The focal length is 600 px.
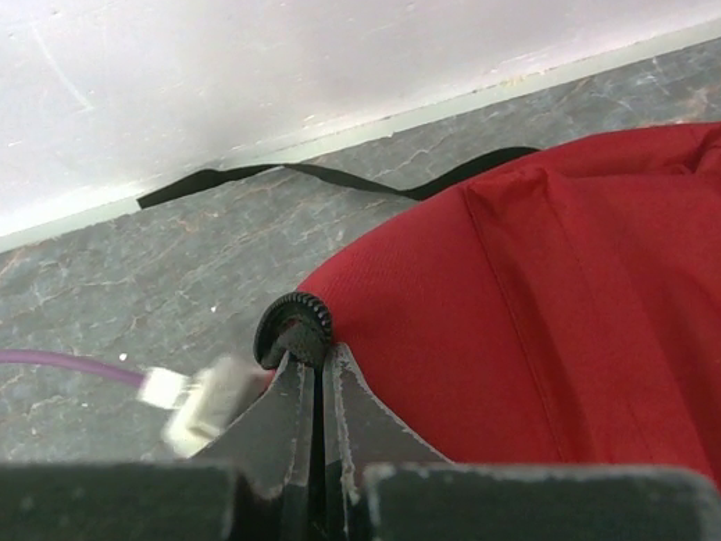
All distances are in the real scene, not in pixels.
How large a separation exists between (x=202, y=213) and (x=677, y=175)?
1.280 ft

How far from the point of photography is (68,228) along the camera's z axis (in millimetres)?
614

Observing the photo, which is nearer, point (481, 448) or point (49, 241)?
point (481, 448)

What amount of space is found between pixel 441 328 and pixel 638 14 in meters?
0.313

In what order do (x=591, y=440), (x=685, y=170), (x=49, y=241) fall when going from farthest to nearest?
(x=49, y=241), (x=685, y=170), (x=591, y=440)

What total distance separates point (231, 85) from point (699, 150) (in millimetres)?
346

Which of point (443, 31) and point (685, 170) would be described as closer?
point (685, 170)

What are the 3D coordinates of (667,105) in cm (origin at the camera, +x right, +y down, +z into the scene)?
(22.8, -12.3, 46.1)

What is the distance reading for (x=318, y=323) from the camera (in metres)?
0.132

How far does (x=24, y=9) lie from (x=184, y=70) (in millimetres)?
117

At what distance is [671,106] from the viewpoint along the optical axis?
18.09 inches

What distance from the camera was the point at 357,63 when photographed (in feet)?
1.610

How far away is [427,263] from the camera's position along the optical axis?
1.161 feet

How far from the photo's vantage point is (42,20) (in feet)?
1.376

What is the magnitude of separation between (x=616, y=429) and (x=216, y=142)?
0.419m

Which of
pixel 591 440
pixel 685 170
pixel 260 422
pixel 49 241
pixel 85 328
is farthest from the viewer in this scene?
pixel 49 241

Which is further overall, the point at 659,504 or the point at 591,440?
the point at 591,440

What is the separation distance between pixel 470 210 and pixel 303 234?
187mm

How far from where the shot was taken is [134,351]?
529 millimetres

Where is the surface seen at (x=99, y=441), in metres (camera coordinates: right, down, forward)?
(-0.228, 0.149, 0.506)

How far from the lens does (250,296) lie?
0.512 meters

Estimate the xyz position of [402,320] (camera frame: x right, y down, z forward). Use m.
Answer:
(0.023, 0.028, 0.339)

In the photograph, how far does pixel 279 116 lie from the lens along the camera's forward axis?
0.537m
